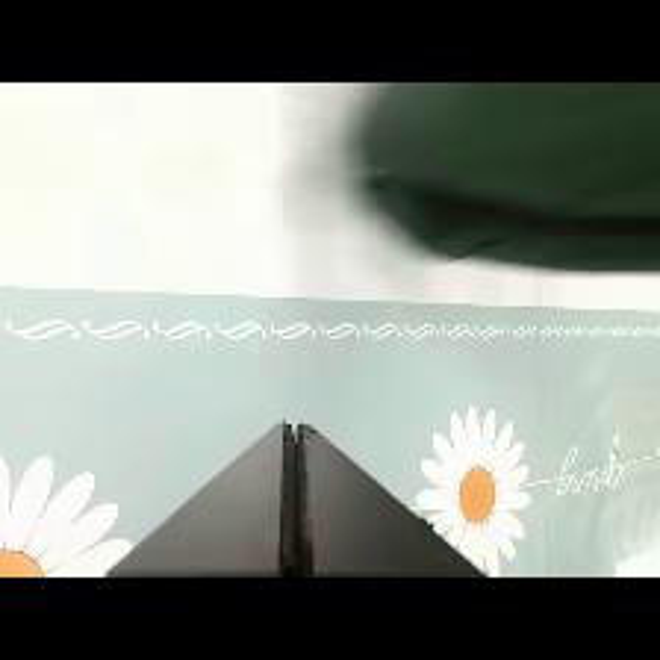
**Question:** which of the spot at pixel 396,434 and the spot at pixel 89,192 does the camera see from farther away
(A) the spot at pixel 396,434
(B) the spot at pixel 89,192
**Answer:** (A)

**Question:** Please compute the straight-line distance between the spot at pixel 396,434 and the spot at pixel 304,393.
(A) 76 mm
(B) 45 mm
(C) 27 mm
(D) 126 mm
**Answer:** (A)

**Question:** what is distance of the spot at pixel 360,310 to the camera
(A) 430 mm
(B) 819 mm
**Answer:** (A)

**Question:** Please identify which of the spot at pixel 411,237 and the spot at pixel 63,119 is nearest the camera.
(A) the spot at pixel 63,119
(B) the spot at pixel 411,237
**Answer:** (A)

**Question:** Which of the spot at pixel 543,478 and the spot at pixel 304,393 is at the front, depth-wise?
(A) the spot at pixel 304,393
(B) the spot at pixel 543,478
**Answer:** (A)

